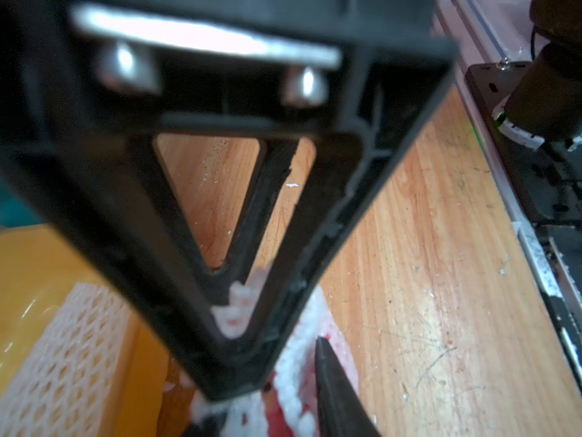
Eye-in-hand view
1. Find out if point x=552, y=112 is farther than 96mm from the camera
Yes
2. dist point x=452, y=20 to point x=392, y=363? (in millimeters) Roughly is fine.
Around 453mm
3. Straight-line distance, point x=485, y=74 to point x=467, y=380? (in millimeters) Roughly is fine.
Around 304mm
4. Camera-to-point x=467, y=380 range? (in millimeters) Roughly is fine.
Around 158mm
